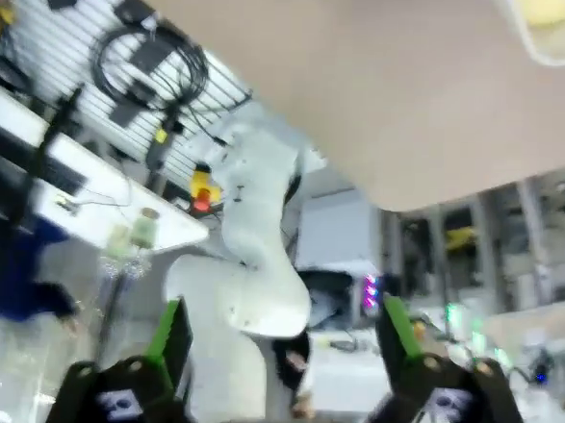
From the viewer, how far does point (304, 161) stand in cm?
77.6

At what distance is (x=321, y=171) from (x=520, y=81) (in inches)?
67.39

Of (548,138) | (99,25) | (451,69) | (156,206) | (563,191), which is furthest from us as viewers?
(563,191)

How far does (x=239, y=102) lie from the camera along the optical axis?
658 mm

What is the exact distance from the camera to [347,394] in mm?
1803

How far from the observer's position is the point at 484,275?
5.836 feet

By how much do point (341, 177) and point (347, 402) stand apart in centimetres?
134.3

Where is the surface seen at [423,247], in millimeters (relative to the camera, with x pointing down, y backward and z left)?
(254, -2319, -998)

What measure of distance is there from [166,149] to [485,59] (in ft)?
2.14

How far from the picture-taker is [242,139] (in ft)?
2.25

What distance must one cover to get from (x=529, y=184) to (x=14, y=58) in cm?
240.8

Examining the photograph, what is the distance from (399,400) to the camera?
0.08m

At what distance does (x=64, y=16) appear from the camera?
481mm

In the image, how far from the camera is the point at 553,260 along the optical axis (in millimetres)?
2657

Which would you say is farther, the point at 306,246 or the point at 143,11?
the point at 306,246

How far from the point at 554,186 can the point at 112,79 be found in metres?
2.47

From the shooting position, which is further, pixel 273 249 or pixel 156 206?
pixel 156 206

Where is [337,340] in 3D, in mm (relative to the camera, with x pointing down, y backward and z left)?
(784, -2003, -335)

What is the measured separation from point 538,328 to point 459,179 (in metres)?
1.62

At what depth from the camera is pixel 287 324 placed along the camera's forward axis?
578 mm

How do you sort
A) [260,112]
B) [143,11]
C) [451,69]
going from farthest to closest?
[260,112] → [143,11] → [451,69]

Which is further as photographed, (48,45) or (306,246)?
(306,246)

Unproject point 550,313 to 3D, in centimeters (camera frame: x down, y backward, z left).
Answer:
(52.4, -135.9, -137.6)
